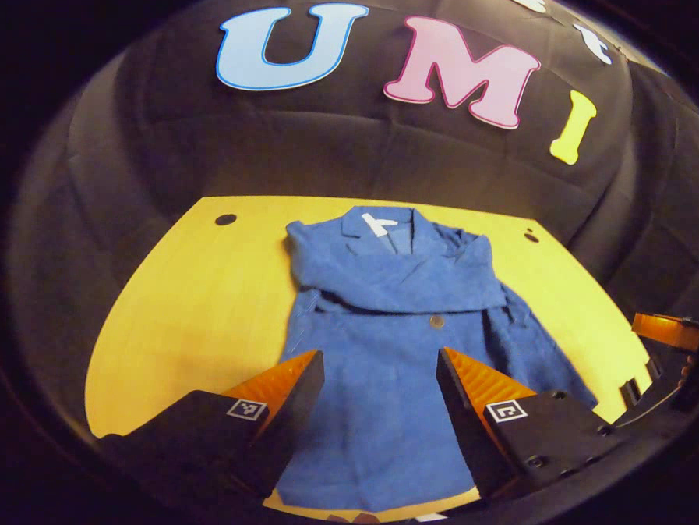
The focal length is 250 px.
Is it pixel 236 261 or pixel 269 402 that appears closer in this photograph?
pixel 269 402

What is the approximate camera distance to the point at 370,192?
1.985ft

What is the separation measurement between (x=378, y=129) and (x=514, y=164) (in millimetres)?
373

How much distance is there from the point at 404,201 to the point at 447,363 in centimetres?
57.4

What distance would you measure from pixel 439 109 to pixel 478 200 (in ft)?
1.05

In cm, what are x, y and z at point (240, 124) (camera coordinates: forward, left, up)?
(42.3, 24.5, 33.4)

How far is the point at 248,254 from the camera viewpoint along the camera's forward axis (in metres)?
0.44

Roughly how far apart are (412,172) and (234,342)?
54.5 cm

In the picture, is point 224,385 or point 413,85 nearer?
point 224,385

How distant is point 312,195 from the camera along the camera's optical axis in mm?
614

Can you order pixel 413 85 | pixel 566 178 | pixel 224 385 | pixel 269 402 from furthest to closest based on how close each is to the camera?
pixel 566 178
pixel 413 85
pixel 224 385
pixel 269 402

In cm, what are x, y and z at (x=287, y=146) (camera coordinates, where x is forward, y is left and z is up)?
(48.4, 14.4, 28.8)

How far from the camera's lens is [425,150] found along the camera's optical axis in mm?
502

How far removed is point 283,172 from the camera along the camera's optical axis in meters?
0.54

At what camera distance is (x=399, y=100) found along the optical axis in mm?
402

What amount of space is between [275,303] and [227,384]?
15.3 cm

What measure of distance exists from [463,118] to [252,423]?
625mm

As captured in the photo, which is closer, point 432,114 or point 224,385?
point 224,385

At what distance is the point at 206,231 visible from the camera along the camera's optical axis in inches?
19.00

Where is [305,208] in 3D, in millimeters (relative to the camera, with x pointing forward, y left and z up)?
(568, 106, 143)

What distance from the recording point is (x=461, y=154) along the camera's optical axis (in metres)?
0.50

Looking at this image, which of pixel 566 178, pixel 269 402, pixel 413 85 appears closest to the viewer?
pixel 269 402

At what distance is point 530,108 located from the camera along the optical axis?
1.176 ft
